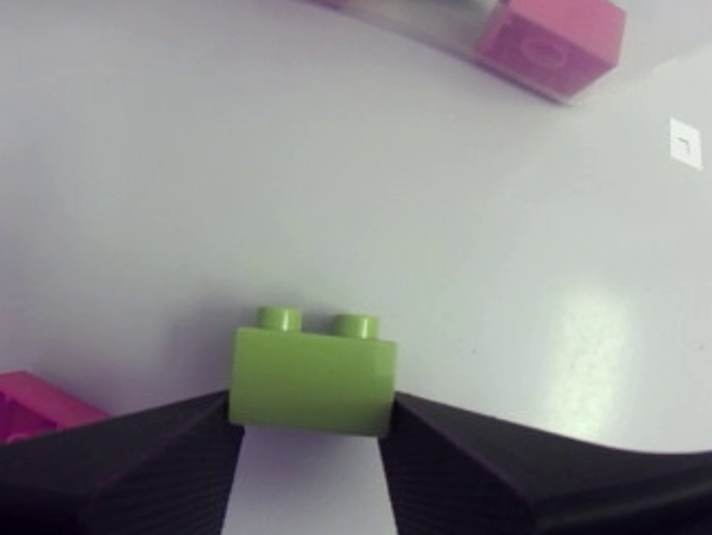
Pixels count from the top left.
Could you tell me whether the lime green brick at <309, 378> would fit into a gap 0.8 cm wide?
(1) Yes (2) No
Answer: 2
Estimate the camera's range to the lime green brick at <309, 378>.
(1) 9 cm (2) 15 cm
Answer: 1
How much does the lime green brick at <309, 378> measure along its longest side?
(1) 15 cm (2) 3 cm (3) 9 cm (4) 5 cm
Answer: 2
